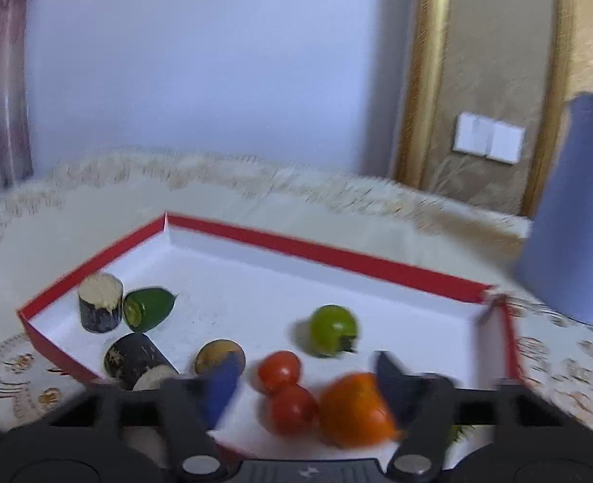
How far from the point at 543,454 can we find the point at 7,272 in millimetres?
425

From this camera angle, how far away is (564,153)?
294 millimetres

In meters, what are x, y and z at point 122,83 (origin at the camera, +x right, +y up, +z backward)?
(-0.509, 0.471, -0.900)

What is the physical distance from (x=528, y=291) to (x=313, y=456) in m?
0.300

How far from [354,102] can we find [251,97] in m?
0.263

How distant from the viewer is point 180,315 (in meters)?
0.257

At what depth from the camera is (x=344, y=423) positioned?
160 mm

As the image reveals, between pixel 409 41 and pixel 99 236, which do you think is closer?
pixel 99 236

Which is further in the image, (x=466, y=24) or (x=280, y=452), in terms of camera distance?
(x=466, y=24)

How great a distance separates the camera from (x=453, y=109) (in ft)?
2.423

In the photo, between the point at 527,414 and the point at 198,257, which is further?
the point at 198,257

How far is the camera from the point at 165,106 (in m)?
0.915

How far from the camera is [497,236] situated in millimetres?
452

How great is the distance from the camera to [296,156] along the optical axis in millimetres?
931

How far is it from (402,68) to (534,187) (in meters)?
0.448

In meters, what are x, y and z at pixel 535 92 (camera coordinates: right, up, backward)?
(0.569, 0.375, -0.678)

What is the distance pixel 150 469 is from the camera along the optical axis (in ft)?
0.162

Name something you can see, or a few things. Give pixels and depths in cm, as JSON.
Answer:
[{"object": "red tomatoes", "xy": [280, 370], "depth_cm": 19.3}, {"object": "orange tomato", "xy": [356, 408], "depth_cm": 16.1}]
